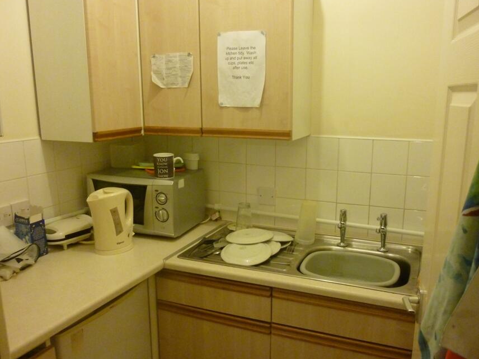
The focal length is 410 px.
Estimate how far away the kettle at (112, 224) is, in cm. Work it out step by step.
Endpoints: (109, 187), (109, 254)
Actual size ~ 27.9 cm
Size in pixels = 254 - 187 = 67 px
Distance = focal length * actual size / size in pixels = 410 * 27.9 / 67 = 170.7 cm
